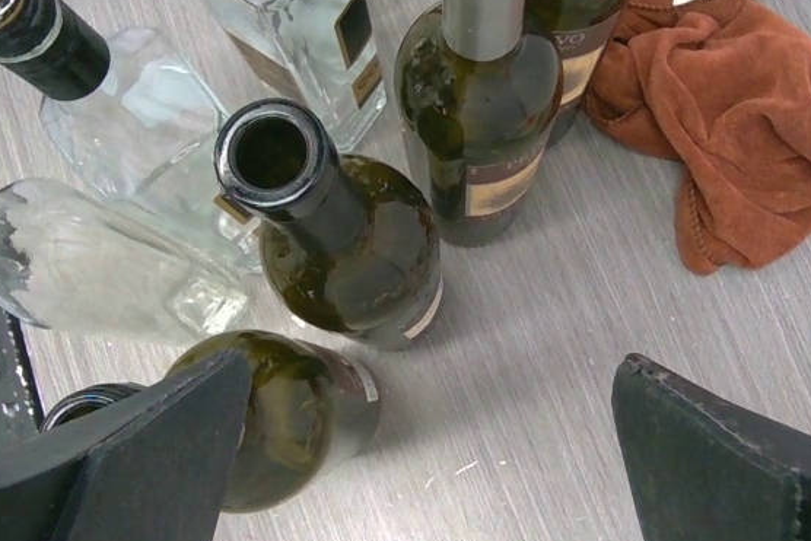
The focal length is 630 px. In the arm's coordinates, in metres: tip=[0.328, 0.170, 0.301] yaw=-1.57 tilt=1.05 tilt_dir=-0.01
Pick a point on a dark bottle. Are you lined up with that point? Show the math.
Dark bottle: pixel (347, 232)
Going straight down, the gripper lands at: (425, 391)
Offset right in the picture ≈ -0.025 m
Offset up in the picture ≈ 0.045 m
Picture right, in the arm's axes = (cos(yaw), sin(yaw)) = (cos(-1.57), sin(-1.57)) = (0.001, -1.000)
Picture up, in the arm's axes = (-sin(yaw), cos(yaw)) = (1.000, 0.001)
Move = offset right × picture right + offset up × picture up = -0.025 × (0.001, -1.000) + 0.045 × (1.000, 0.001) = (0.045, 0.025) m
Target = tip + move = (0.328, 0.170) + (0.045, 0.025) = (0.373, 0.195) m
Distance to move = √(0.045² + 0.025²) = 0.051 m
Lined up (within 0.02 m)? 0.051 ≥ 0.02, so no
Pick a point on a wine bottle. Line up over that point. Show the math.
Wine bottle: pixel (133, 114)
Going straight down, the gripper lands at: (425, 391)
Offset right in the picture ≈ -0.114 m
Offset up in the picture ≈ 0.102 m
Picture right, in the arm's axes = (cos(yaw), sin(yaw)) = (cos(-1.57), sin(-1.57)) = (0.001, -1.000)
Picture up, in the arm's axes = (-sin(yaw), cos(yaw)) = (1.000, 0.001)
Move = offset right × picture right + offset up × picture up = -0.114 × (0.001, -1.000) + 0.102 × (1.000, 0.001) = (0.102, 0.114) m
Target = tip + move = (0.328, 0.170) + (0.102, 0.114) = (0.430, 0.284) m
Distance to move = √(0.102² + 0.114²) = 0.153 m
Lined up before moving (within 0.02 m)? 0.153 ≥ 0.02, so no
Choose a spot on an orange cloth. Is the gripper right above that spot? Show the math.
Orange cloth: pixel (716, 94)
Going straight down, the gripper lands at: (425, 391)
Offset right in the picture ≈ 0.188 m
Offset up in the picture ≈ 0.190 m
Picture right, in the arm's axes = (cos(yaw), sin(yaw)) = (cos(-1.57), sin(-1.57)) = (0.001, -1.000)
Picture up, in the arm's axes = (-sin(yaw), cos(yaw)) = (1.000, 0.001)
Move = offset right × picture right + offset up × picture up = 0.188 × (0.001, -1.000) + 0.190 × (1.000, 0.001) = (0.190, -0.188) m
Target = tip + move = (0.328, 0.170) + (0.190, -0.188) = (0.518, -0.018) m
Distance to move = √(0.190² + (-0.188)²) = 0.267 m
Lined up (within 0.02 m)? 0.267 ≥ 0.02, so no
